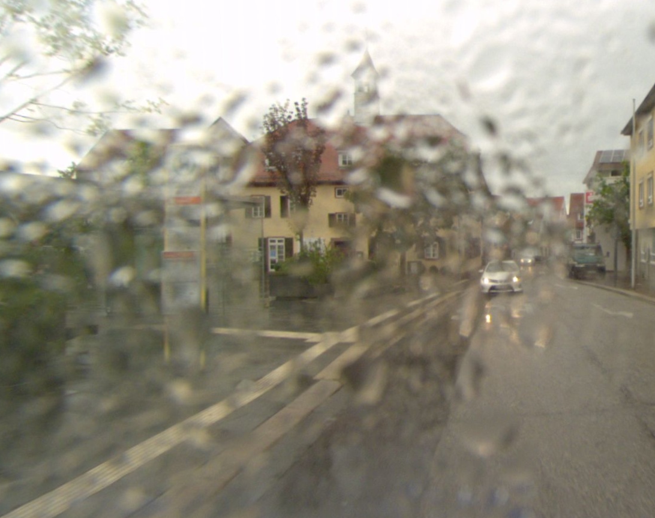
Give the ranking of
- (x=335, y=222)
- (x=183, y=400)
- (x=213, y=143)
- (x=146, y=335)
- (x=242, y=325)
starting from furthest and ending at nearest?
1. (x=213, y=143)
2. (x=335, y=222)
3. (x=242, y=325)
4. (x=146, y=335)
5. (x=183, y=400)

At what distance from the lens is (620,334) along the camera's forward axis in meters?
9.79

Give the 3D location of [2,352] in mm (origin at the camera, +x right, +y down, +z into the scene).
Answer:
(-3404, 1059, 7426)

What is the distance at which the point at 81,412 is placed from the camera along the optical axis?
22.4ft

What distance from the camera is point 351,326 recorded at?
12.3 metres

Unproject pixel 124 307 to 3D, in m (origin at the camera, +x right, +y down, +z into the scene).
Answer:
(-4.30, 1.14, 14.44)

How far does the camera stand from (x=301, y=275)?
1749 cm

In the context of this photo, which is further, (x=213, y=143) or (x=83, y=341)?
(x=213, y=143)

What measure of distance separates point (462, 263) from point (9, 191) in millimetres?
29176

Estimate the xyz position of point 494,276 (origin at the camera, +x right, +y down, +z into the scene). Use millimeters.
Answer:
(7186, 749, 22366)

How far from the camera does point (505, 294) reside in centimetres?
2194

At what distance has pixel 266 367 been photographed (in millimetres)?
8482

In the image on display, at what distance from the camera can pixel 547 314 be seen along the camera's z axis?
1412 cm

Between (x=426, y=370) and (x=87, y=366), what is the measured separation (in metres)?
4.90

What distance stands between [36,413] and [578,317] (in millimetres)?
10873

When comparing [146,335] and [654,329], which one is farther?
[146,335]

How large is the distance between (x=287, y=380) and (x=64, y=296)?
2713mm

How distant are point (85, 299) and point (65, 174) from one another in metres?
48.7

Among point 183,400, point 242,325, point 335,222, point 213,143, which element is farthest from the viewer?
point 213,143

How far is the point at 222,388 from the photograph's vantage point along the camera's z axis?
757cm

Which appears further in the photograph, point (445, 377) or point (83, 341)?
point (83, 341)

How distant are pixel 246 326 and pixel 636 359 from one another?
8.30 m

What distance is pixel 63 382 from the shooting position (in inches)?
324
